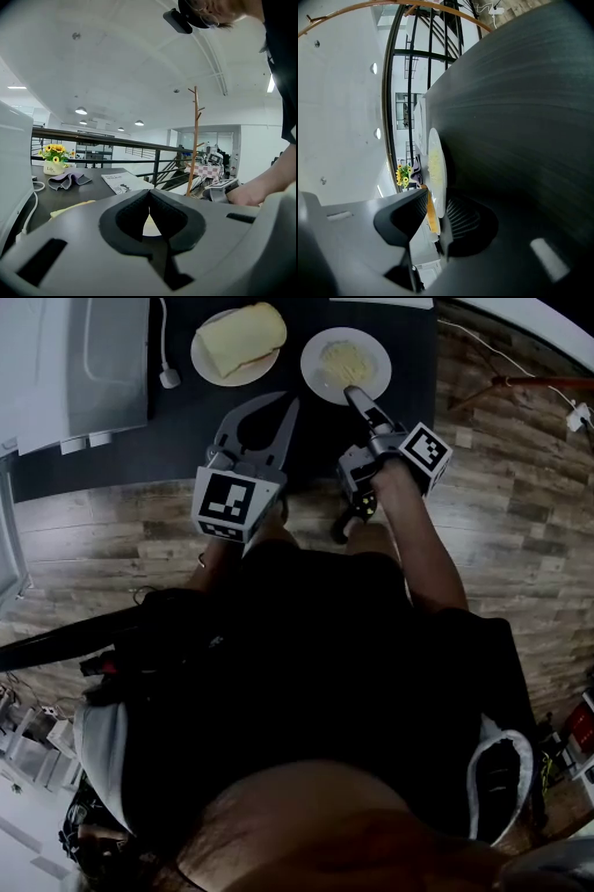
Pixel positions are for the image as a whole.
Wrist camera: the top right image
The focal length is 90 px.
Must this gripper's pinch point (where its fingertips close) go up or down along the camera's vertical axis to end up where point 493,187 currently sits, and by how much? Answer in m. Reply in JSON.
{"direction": "up", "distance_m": 0.019}

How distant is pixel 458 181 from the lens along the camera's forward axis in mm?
117

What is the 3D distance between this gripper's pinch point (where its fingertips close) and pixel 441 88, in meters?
0.158

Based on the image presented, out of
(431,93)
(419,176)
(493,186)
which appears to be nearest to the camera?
(493,186)

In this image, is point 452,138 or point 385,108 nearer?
point 452,138

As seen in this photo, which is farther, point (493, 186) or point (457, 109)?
point (457, 109)

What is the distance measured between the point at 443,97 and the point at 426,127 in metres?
0.139

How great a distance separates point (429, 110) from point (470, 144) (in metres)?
0.175

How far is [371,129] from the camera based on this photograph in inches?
151.62

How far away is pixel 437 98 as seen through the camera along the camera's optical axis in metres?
0.158

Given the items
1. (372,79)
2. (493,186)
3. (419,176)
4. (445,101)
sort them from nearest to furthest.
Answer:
(493,186) < (445,101) < (419,176) < (372,79)

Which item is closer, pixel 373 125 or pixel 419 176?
pixel 419 176

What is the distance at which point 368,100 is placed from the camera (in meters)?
3.433

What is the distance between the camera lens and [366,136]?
3.434 meters

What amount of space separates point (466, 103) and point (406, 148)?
21.429 ft

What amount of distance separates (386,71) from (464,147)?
893 mm

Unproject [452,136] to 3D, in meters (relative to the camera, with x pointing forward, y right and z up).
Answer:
(0.120, 0.009, 0.015)

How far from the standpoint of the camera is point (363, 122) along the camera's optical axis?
3199mm

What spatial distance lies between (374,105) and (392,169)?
5905 millimetres

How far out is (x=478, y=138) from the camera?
0.078 meters

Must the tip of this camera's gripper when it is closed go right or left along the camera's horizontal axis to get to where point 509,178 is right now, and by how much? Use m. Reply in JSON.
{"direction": "right", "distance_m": 0.063}

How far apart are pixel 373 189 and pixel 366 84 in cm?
524.9

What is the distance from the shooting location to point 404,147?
6.033 m

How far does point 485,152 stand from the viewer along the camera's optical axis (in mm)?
71

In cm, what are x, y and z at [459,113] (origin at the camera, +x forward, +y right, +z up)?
(10.0, 1.7, 4.1)

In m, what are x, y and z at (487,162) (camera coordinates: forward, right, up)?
(0.070, 0.035, -0.012)

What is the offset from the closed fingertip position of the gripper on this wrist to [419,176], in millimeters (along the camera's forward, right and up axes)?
(349, -123, -108)
